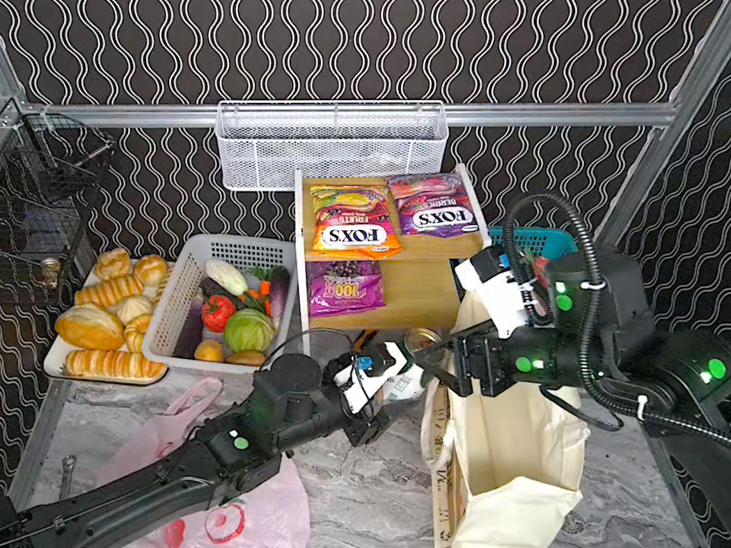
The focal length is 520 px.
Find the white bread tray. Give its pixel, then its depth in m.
(56, 363), 1.059 m
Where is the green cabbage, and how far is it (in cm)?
(249, 330), 100.9 cm
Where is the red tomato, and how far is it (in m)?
(216, 310), 1.072 m
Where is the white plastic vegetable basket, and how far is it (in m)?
(224, 303), 1.078 m
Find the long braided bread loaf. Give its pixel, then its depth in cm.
(81, 362), 102.9 cm
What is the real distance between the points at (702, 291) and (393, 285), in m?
0.53
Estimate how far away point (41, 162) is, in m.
0.99
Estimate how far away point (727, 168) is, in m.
0.84
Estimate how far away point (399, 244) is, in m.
0.79
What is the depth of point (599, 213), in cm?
113.3
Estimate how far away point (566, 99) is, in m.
0.95
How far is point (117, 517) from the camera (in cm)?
46.4
